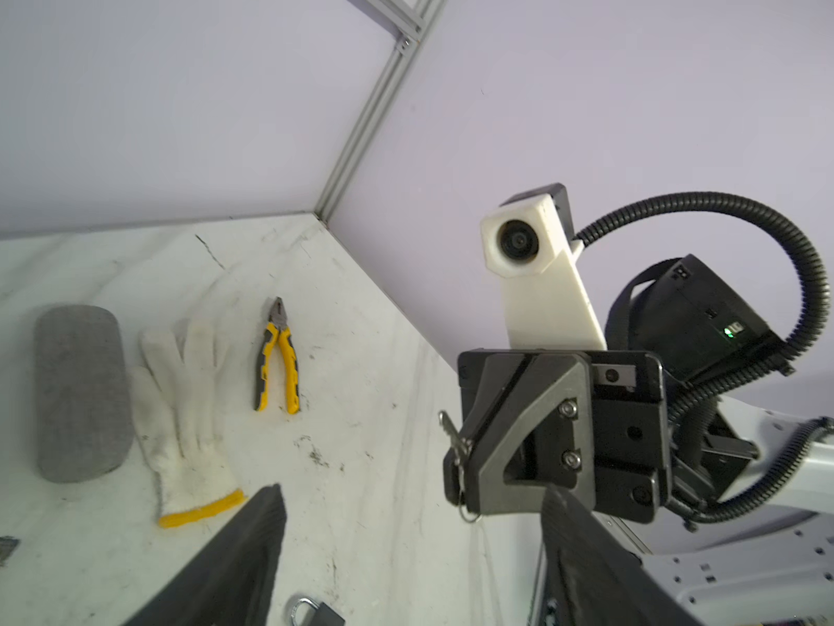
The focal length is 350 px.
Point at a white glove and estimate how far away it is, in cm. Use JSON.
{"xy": [177, 424], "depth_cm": 34.5}
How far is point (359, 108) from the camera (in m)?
0.684
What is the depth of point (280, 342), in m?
0.482
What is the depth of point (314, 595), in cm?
33.4
